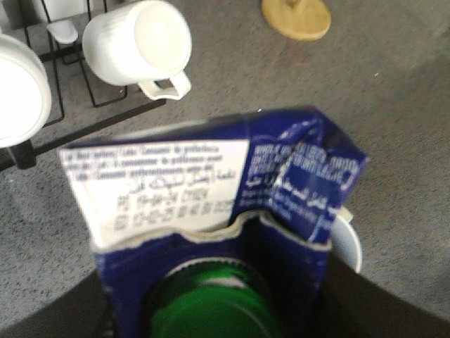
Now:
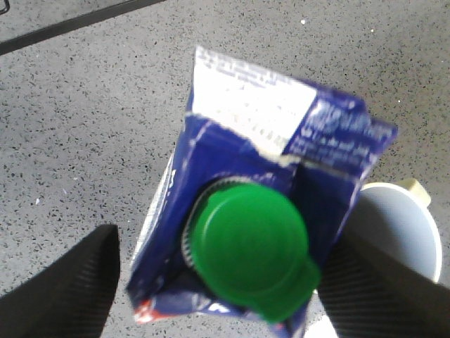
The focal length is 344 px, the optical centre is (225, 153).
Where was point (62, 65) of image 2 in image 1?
hidden
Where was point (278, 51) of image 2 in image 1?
hidden
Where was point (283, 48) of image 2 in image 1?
hidden
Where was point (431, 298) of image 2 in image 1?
on the gripper
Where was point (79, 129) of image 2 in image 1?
hidden
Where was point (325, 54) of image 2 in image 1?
hidden
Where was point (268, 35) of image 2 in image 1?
hidden
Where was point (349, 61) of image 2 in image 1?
hidden
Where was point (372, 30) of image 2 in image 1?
hidden
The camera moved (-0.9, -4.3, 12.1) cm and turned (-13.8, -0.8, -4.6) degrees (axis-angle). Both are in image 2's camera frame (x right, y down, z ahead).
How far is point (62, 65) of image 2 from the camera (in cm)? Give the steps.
In image 1: hidden, so can't triangulate
Depth ≈ 29.7 cm
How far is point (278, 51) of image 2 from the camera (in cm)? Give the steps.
In image 1: hidden, so can't triangulate
Depth ≈ 35.3 cm
